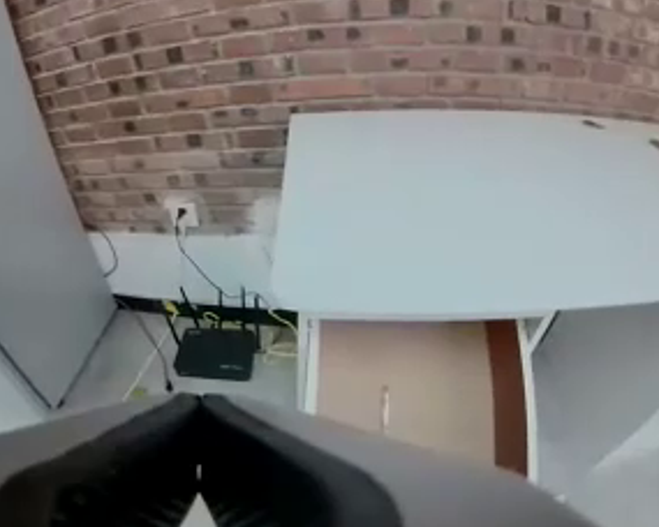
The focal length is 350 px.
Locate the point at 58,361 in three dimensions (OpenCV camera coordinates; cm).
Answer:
(-81.8, 34.5, 86.6)

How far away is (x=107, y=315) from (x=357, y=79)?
1.20 meters

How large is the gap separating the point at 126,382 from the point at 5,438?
1.18 meters

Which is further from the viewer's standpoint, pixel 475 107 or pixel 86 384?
pixel 86 384

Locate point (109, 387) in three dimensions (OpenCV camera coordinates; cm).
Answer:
(-69.6, 44.2, 98.5)

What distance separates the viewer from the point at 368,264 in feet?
1.27

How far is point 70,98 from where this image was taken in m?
0.75

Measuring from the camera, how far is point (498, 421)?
53.5 centimetres

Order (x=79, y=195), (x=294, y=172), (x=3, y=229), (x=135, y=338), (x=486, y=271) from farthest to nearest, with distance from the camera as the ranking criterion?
(x=135, y=338) → (x=79, y=195) → (x=3, y=229) → (x=294, y=172) → (x=486, y=271)

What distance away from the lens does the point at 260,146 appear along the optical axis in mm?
892

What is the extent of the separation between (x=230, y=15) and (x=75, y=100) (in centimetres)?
53.3

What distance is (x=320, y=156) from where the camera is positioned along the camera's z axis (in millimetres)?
603

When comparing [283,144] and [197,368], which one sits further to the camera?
[197,368]

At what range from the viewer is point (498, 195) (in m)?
0.51

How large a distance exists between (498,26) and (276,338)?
1083 mm

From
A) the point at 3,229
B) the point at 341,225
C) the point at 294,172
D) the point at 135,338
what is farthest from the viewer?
the point at 135,338

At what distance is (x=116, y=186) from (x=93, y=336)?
57.9 cm

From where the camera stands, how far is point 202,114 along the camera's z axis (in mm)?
824

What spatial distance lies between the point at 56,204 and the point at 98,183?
0.16m

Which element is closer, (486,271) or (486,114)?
(486,271)

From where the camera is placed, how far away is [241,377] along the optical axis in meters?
1.08

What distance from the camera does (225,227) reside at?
1060mm

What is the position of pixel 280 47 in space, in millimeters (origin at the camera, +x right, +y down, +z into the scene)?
(-85, -504, 731)
